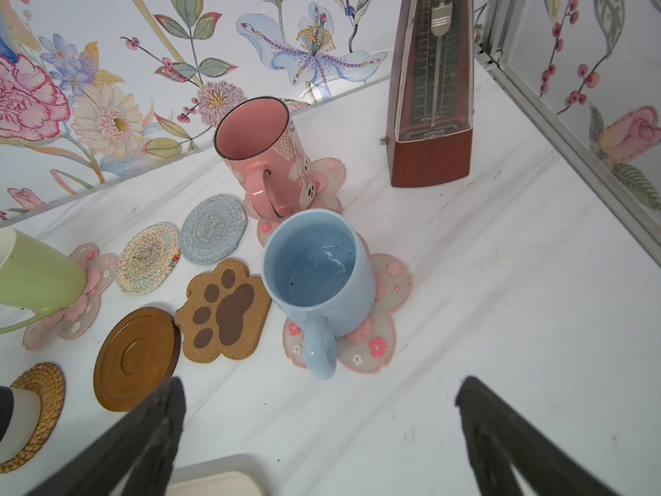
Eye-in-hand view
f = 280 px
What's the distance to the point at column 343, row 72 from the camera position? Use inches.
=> 18.8 in
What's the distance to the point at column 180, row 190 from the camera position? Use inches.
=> 17.6 in
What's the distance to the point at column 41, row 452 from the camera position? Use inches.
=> 12.2 in
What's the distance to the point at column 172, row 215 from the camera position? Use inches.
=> 16.8 in
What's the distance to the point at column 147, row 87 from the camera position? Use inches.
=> 16.7 in
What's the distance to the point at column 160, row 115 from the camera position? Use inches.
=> 18.3 in
